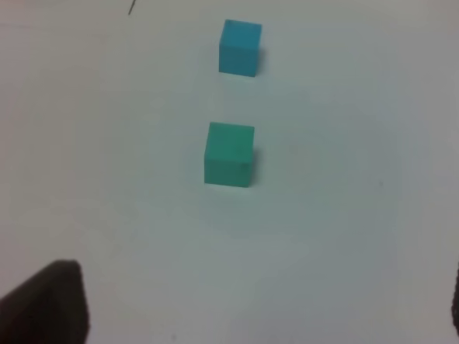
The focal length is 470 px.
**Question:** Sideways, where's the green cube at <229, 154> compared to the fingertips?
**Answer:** 0.012 metres left

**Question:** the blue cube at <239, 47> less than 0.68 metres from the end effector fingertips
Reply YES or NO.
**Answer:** YES

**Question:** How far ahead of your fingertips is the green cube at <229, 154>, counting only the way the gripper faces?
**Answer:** Approx. 0.269 metres

